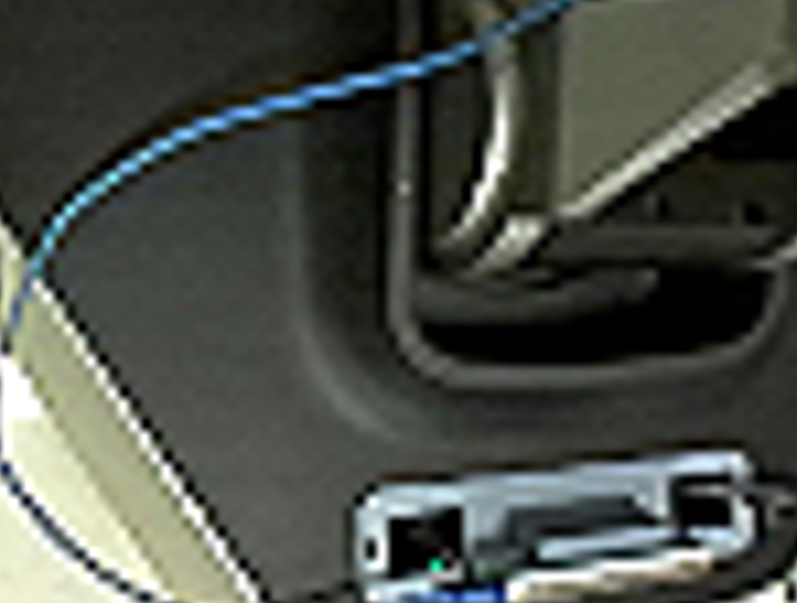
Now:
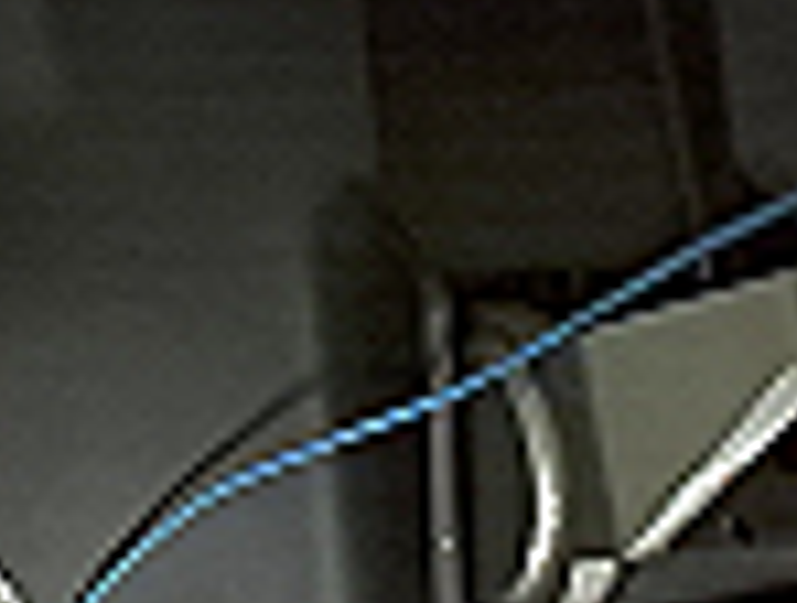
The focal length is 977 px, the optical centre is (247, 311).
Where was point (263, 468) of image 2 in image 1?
[242, 112]
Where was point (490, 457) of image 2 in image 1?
[453, 107]
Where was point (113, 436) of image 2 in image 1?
[94, 69]
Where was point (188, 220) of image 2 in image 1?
out of view
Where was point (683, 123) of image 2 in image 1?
out of view
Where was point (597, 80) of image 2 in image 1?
out of view
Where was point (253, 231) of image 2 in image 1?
out of view
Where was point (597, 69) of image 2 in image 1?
out of view
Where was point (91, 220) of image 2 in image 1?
out of view
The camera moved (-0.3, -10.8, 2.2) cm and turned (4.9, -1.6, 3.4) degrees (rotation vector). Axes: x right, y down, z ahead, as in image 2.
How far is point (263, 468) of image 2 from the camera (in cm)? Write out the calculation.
Same point in image 1: (242, 112)
Lens distortion: small
Without the rotation = (242, 112) rotated by (-4.9, 1.6, -3.4) degrees = (260, 198)
Shift in y = 198 − 468 = -270 px
Pixels from centre = 198 − 311 = -113 px
Depth = (focal length × move down − pixels from centre × move ahead) ÷ shift = (977 × (-10.8) − (-113) × 2.2) ÷ (-270) = (-10551.6 − (-248.6)) ÷ (-270) = -10303 ÷ (-270) = 38.2 cm
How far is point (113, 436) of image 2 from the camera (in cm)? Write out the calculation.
Same point in image 1: (94, 69)
Lens distortion: small
Without the rotation = (94, 69) rotated by (-4.9, 1.6, -3.4) degrees = (113, 165)
Shift in y = 165 − 436 = -271 px
Pixels from centre = 165 − 311 = -146 px
Depth = (focal length × move down − pixels from centre × move ahead) ÷ shift = (977 × (-10.8) − (-146) × 2.2) ÷ (-271) = (-10551.6 − (-321.2)) ÷ (-271) = -10230.4 ÷ (-271) = 37.8 cm
